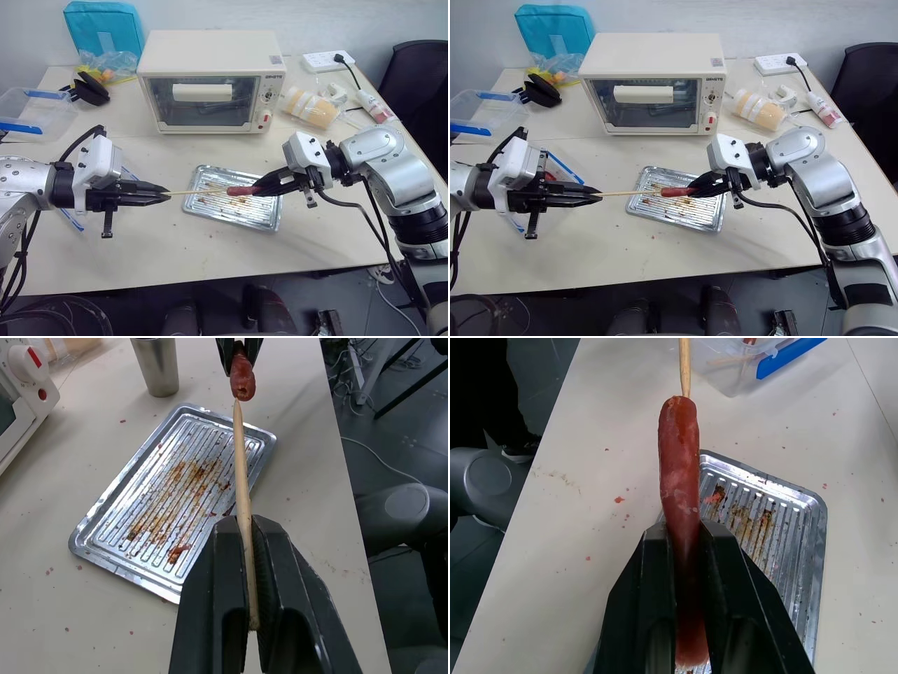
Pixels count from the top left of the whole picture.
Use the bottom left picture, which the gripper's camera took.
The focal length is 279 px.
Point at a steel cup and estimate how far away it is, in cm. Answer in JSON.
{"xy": [154, 365], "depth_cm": 34.6}
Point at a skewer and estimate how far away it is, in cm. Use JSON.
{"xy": [241, 463], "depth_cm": 12.9}
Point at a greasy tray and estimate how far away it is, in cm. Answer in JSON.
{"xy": [141, 528], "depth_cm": 26.0}
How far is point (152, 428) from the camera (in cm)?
34.7
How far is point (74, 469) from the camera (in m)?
0.315
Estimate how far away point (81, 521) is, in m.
0.265
